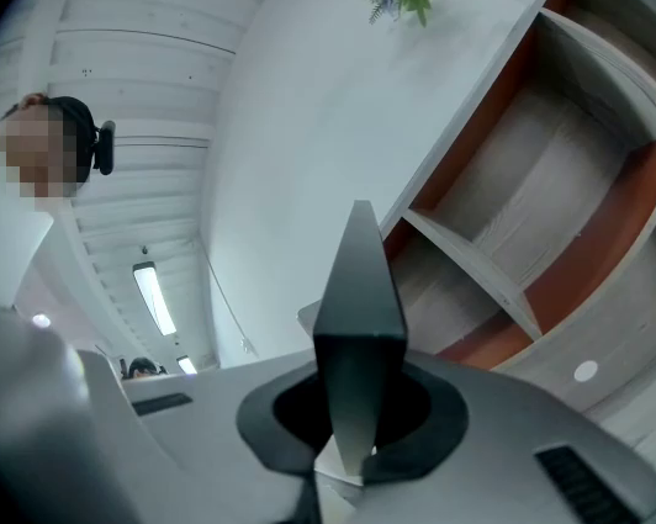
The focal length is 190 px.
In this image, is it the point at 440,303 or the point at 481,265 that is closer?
the point at 481,265

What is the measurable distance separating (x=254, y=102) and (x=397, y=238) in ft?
2.873

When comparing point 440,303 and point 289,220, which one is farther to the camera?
point 289,220

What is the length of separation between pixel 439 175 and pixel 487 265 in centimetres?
13.4

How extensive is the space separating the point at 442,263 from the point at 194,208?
6.728ft

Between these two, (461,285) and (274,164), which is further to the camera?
(274,164)

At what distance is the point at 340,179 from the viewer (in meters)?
0.403

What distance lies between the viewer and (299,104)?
17.88 inches

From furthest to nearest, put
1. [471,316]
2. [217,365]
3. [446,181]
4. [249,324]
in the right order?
1. [217,365]
2. [249,324]
3. [471,316]
4. [446,181]

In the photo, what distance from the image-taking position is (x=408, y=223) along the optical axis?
240 mm

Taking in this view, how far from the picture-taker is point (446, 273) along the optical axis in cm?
28.7

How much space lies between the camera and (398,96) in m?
0.263

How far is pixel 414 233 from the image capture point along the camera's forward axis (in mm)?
312

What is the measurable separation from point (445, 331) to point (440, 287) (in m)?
0.089

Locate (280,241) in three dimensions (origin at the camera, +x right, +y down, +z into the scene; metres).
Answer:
(-0.163, -0.070, 0.633)

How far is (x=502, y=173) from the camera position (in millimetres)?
188

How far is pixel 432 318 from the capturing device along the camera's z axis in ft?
1.051

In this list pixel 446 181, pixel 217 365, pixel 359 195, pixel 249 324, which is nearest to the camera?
pixel 446 181

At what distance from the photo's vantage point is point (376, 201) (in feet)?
1.151

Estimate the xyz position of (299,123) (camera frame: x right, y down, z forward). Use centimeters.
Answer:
(-9.7, -40.3, 46.8)

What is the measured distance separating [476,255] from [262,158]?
0.738 m

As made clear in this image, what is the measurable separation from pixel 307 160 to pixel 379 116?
230mm

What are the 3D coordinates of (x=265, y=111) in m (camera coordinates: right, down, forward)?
(-0.260, -0.571, 0.585)
